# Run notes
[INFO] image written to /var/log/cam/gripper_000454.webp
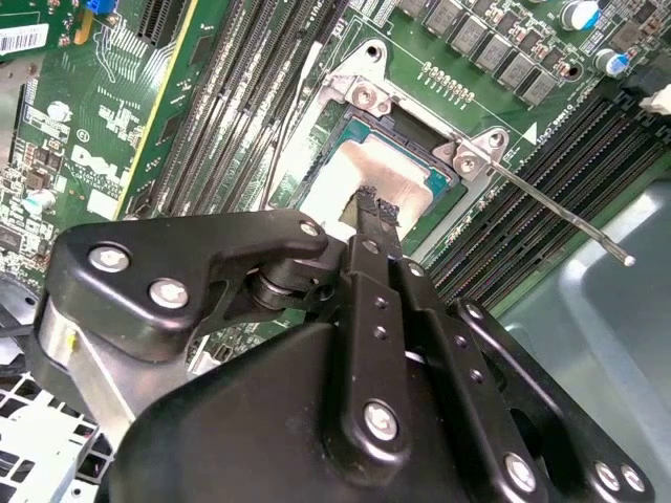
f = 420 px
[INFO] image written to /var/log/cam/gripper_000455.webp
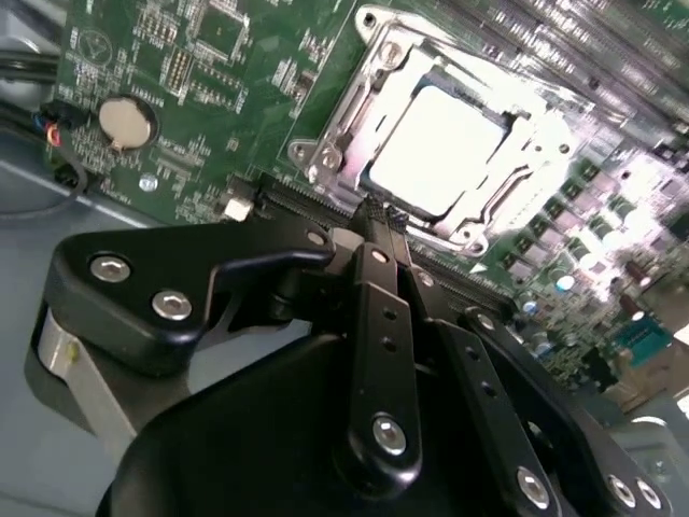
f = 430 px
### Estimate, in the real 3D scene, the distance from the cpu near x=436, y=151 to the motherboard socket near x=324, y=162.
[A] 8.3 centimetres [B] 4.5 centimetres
[B] 4.5 centimetres

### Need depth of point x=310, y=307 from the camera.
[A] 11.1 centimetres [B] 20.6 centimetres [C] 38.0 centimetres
[A] 11.1 centimetres

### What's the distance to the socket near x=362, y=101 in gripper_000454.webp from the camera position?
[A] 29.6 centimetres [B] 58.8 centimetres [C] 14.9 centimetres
[C] 14.9 centimetres

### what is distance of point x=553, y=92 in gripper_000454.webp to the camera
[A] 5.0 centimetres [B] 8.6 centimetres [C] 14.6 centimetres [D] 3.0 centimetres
[C] 14.6 centimetres

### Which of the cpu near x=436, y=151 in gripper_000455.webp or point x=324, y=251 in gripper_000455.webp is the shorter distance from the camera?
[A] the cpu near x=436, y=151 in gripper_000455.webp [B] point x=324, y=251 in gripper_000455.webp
[B] point x=324, y=251 in gripper_000455.webp

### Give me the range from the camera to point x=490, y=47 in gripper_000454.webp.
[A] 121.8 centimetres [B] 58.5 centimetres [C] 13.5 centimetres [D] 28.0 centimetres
[C] 13.5 centimetres

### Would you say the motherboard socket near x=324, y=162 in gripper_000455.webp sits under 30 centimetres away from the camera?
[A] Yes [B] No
[A] Yes

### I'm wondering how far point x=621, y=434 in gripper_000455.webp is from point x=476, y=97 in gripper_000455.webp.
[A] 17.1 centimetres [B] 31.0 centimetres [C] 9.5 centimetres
[A] 17.1 centimetres

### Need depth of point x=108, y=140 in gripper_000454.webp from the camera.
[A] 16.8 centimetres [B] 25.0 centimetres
[A] 16.8 centimetres

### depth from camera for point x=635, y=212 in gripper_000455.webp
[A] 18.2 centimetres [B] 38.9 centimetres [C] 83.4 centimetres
[A] 18.2 centimetres

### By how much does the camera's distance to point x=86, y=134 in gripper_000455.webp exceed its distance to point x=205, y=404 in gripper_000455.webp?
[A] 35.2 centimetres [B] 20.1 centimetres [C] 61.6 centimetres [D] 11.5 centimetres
[D] 11.5 centimetres

